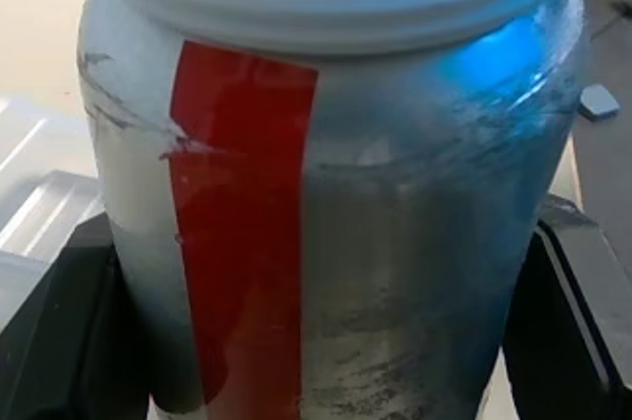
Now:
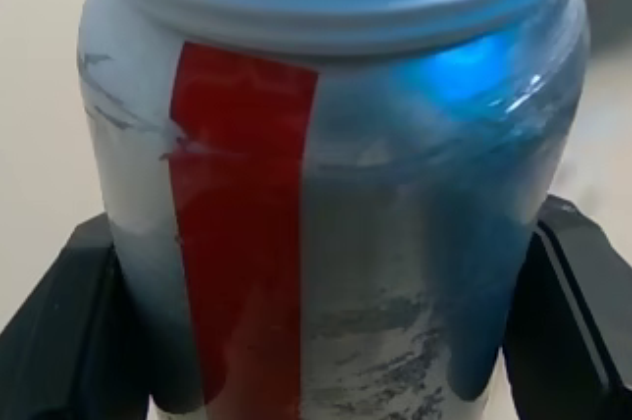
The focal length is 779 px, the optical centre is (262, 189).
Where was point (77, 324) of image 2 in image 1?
on the gripper
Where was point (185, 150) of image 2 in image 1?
on the gripper
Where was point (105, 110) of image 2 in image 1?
on the gripper
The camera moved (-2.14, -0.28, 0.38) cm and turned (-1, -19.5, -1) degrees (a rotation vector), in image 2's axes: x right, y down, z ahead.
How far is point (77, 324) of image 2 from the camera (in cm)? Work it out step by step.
Match in image 1: it moves with the camera, so can't triangulate
Depth ~ 9.3 cm
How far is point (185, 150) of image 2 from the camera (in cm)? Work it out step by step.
Match in image 1: it moves with the camera, so can't triangulate
Depth ~ 7.4 cm
